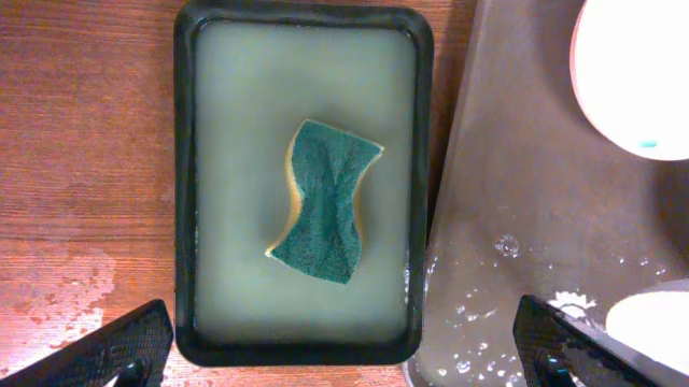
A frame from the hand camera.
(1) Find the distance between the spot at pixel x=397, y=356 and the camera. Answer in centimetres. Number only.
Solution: 27.3
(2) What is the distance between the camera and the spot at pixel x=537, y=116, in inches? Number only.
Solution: 12.2
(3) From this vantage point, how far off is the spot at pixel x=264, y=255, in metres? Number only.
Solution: 0.286
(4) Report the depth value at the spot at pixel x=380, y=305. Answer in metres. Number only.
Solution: 0.293
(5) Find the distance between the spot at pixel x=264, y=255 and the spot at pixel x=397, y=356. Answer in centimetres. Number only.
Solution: 13.3
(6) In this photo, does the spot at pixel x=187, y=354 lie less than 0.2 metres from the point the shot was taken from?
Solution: No
